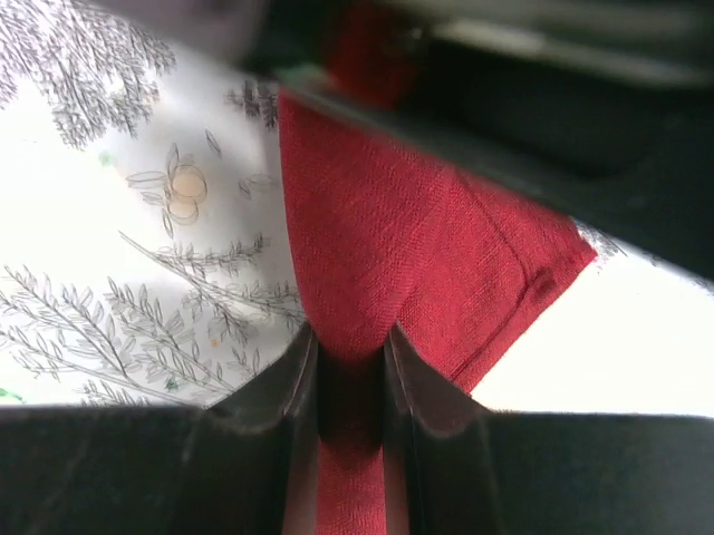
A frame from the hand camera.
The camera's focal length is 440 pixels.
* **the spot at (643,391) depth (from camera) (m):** 0.21
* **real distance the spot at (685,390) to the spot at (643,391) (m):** 0.03
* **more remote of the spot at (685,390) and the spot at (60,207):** spot at (685,390)
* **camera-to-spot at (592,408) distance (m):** 0.21
